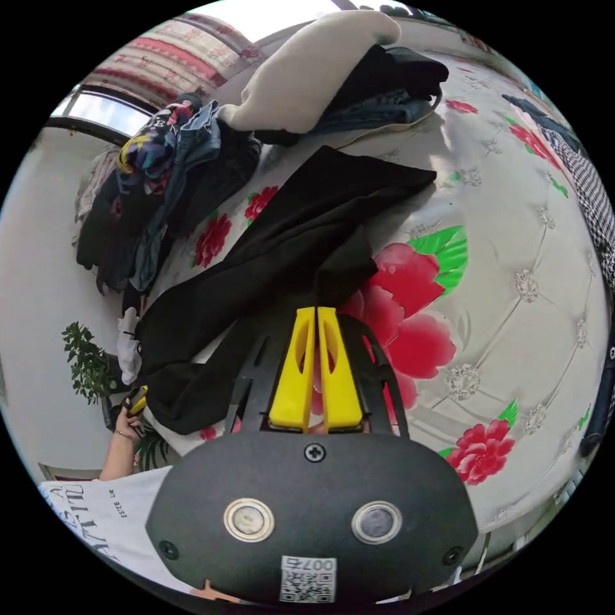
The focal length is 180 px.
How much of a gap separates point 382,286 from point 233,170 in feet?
1.153

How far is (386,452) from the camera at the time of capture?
0.042 meters

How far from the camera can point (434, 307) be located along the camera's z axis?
0.417ft

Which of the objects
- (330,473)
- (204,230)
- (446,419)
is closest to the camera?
(330,473)

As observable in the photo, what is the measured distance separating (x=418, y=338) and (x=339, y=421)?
0.108m

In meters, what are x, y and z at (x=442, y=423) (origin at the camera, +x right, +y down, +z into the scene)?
(0.110, 0.091, 0.106)

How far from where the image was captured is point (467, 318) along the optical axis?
11.2 cm

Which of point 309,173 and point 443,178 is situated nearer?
point 443,178

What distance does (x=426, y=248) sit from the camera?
0.136 meters

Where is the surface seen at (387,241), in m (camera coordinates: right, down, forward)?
(0.075, -0.067, 0.154)

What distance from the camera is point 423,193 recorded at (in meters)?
0.140

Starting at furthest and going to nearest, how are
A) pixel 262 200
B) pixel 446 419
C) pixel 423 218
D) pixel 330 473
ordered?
pixel 262 200, pixel 423 218, pixel 446 419, pixel 330 473

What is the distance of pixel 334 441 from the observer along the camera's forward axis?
4.6 centimetres

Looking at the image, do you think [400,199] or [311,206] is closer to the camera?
[400,199]

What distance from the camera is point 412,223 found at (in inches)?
5.66

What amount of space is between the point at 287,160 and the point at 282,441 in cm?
37.4

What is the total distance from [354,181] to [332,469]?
0.829 ft

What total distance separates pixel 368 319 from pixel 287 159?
31.0cm

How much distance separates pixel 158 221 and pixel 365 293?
1.599 ft

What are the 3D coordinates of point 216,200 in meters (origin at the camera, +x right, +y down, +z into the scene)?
(-0.208, -0.251, 0.328)

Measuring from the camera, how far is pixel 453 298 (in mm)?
120

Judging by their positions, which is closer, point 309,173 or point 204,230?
point 309,173

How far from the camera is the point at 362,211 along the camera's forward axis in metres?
0.160
